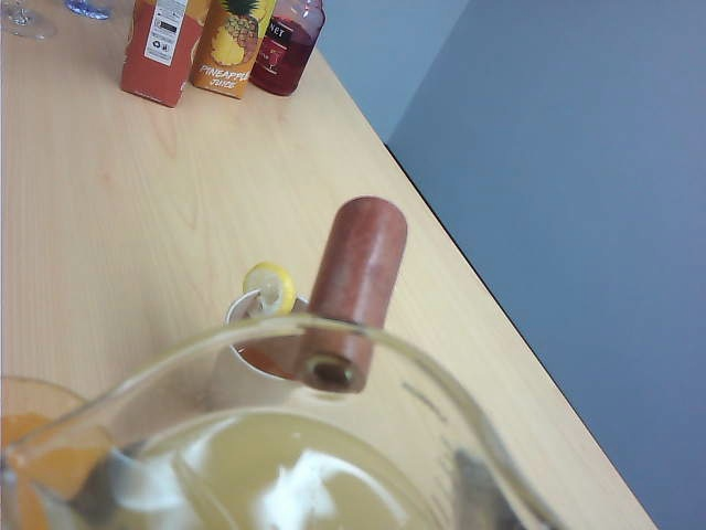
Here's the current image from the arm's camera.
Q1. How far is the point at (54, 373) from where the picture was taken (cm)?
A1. 33.9 centimeters or so.

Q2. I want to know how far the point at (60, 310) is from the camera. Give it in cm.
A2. The depth is 37.4 centimeters.

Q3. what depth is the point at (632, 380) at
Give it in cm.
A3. Around 152.8 centimeters.

